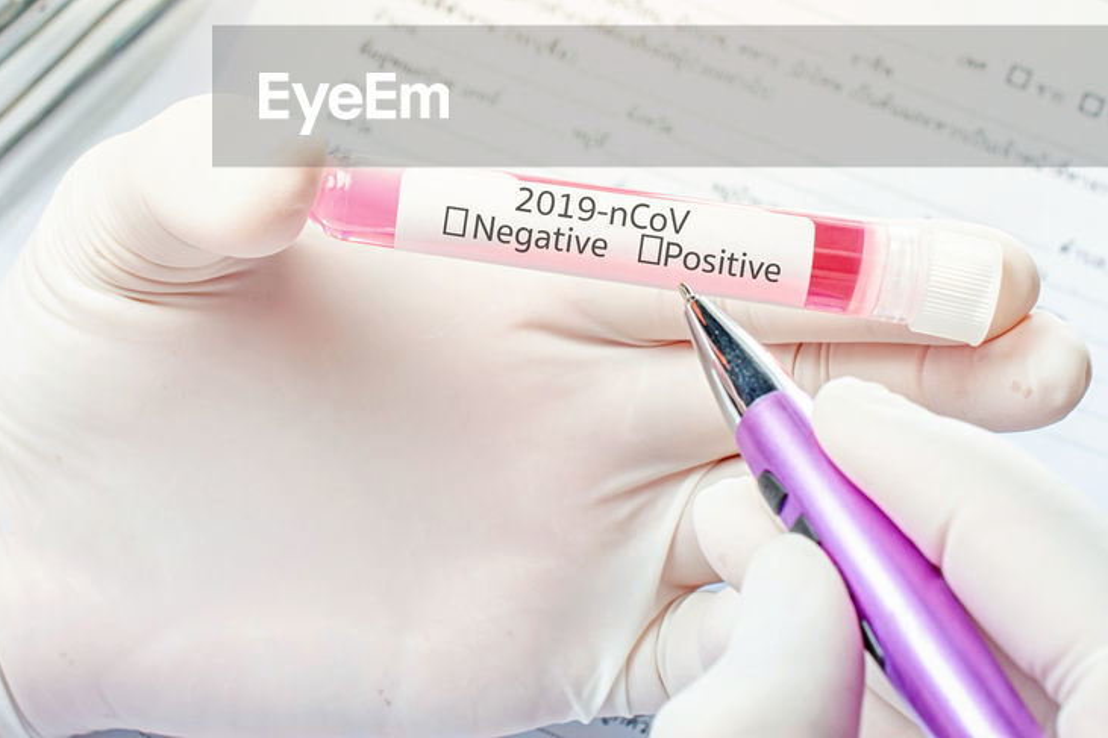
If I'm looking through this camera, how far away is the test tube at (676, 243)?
That's 0.336m.
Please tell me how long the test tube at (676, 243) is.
Best guess, 0.099m.
